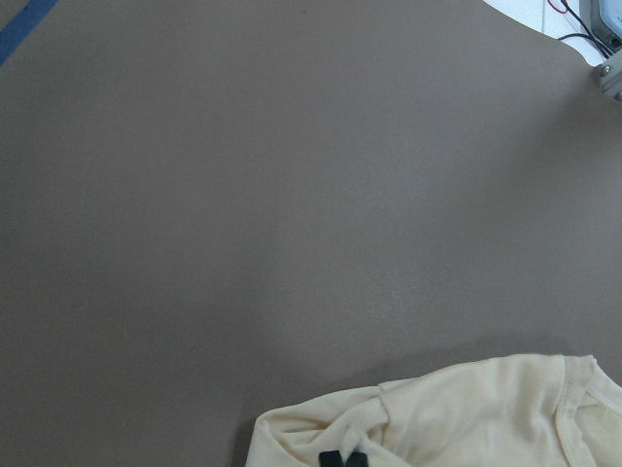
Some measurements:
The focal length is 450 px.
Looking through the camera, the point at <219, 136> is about 235 millimeters away.
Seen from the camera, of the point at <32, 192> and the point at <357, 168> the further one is the point at <357, 168>.
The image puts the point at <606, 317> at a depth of 289 millimeters.
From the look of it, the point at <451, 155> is 292 millimeters from the camera.
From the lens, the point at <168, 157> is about 220 millimeters away.
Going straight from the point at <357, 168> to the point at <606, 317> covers 189 millimeters.
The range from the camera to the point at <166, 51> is 242 millimeters.
